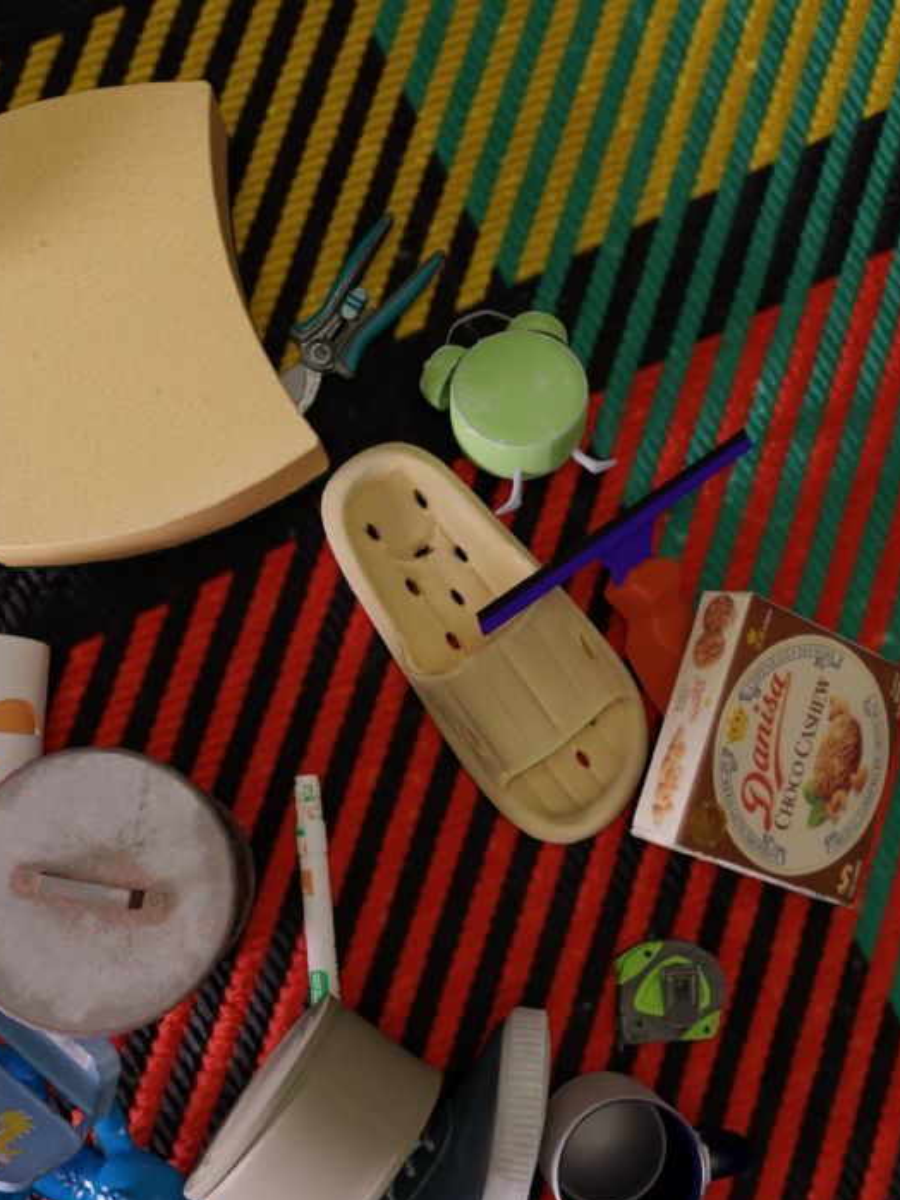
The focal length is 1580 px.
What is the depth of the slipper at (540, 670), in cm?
89.8
